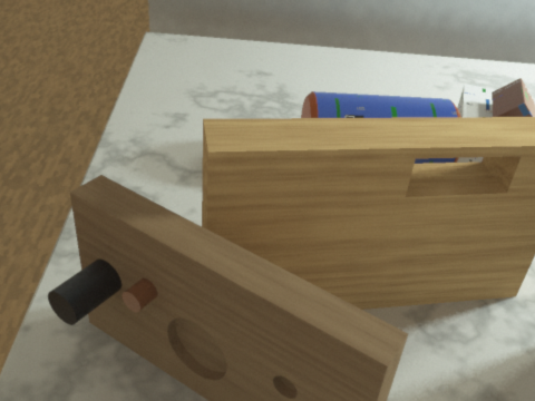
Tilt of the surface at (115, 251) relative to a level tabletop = 90 degrees
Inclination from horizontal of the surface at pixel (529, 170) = 90 degrees
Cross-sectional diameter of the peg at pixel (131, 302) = 1 cm
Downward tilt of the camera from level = 36 degrees
